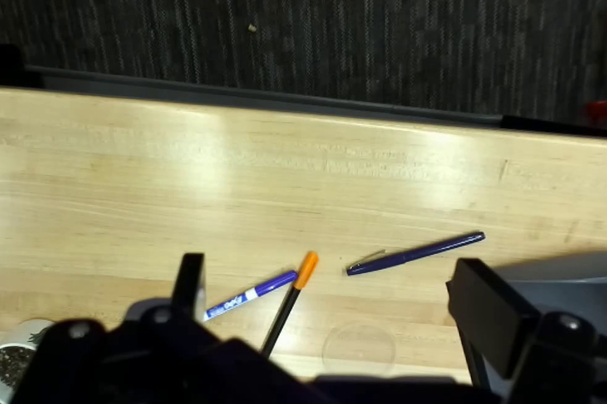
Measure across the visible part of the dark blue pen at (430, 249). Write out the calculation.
Actual span ≈ 14.2 cm
Endpoints: (346, 272), (484, 235)
Span in pixels = sqrt((484 - 346)^2 + (272 - 235)^2) = 143 px
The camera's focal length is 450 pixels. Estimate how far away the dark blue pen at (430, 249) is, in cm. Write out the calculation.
Depth = focal length * actual span / span in pixels = 450 * 14.2 / 143 = 44.7 cm
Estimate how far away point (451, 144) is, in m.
0.432
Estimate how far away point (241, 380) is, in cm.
8.4
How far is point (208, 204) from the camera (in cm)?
45.2
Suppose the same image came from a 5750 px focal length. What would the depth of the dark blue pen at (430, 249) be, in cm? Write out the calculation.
Depth = focal length * actual span / span in pixels = 5750 * 14.2 / 143 = 571.0 cm
